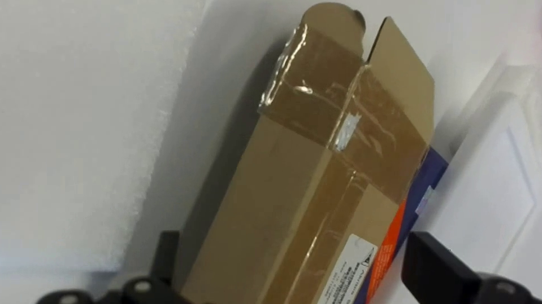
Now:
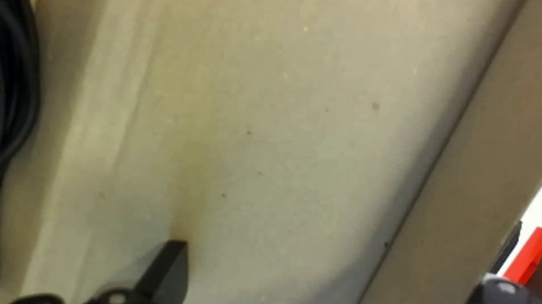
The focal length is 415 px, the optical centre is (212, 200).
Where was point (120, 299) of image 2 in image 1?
on the gripper
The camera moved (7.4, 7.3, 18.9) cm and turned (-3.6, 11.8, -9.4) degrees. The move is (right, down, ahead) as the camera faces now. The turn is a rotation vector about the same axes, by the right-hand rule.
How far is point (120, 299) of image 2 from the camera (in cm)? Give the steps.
In image 1: it moves with the camera, so can't triangulate
Depth ≈ 11.2 cm
